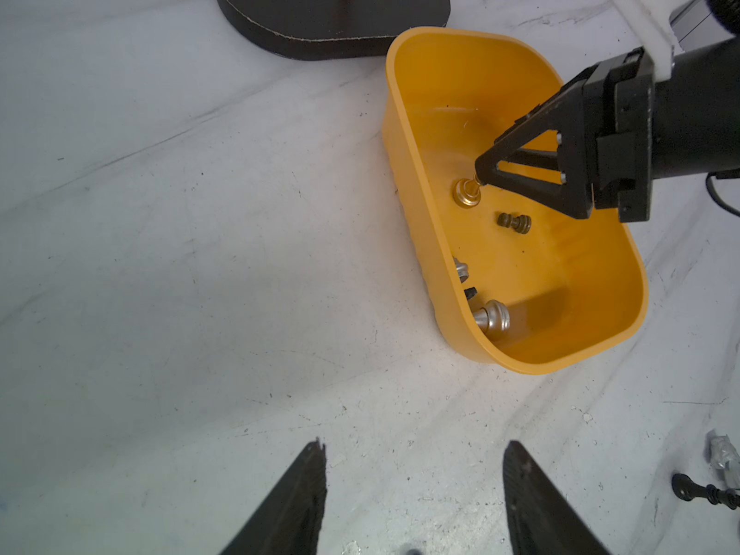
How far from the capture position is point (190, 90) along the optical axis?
9.38 inches

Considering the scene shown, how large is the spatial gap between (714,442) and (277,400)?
1.276ft

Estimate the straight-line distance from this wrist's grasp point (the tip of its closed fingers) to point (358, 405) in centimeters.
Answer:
11.6

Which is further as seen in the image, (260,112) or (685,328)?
(685,328)

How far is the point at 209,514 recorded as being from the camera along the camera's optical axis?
0.175m

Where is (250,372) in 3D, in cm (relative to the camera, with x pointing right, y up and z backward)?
(-7.0, -5.4, -19.8)

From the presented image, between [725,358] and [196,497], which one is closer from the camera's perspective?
[196,497]

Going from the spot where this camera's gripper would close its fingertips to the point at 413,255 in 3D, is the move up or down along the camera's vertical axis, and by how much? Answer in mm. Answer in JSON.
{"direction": "up", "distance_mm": 66}

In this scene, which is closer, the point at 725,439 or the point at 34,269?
the point at 34,269

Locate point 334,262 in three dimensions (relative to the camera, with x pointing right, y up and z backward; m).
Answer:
(-0.024, 0.010, -0.228)

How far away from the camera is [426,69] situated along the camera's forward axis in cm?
24.9

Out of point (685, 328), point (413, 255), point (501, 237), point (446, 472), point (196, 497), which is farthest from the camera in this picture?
point (685, 328)

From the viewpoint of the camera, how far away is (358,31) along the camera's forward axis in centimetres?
26.6

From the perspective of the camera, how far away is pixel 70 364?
18.1cm

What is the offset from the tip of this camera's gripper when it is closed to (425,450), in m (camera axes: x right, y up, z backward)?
(0.027, -0.058, -0.112)

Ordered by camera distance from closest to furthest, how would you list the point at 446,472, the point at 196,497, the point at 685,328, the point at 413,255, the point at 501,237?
the point at 196,497
the point at 446,472
the point at 413,255
the point at 501,237
the point at 685,328

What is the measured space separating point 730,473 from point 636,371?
0.112 m

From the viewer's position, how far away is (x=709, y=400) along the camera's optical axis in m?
0.276

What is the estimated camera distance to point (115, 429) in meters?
0.178

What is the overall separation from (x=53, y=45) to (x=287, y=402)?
0.861ft

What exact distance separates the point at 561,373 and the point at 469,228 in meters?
0.138

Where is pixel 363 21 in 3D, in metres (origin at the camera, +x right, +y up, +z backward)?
(-0.004, 0.206, -0.270)

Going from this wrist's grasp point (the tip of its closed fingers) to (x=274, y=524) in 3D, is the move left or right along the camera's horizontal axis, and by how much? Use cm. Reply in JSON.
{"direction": "left", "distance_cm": 3.0}

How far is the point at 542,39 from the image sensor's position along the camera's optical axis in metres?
0.365

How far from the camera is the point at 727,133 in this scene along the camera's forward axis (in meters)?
0.124

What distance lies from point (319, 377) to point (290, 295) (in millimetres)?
54

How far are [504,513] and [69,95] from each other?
38.2cm
